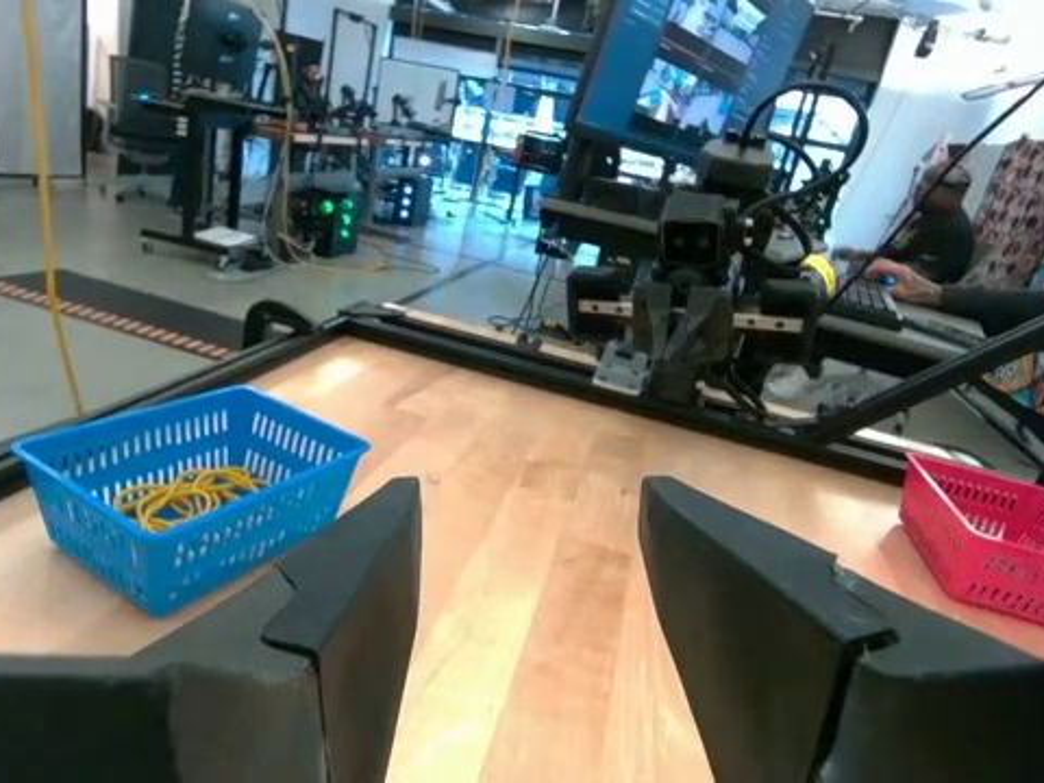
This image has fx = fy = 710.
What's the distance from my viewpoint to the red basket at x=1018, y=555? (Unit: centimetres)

Estimated at 45.5cm.

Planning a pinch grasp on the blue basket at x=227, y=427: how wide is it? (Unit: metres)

0.156m wide.

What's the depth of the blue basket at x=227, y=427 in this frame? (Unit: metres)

Somewhere near 0.454m.

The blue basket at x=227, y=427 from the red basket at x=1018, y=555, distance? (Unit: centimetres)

It's about 52.2cm.

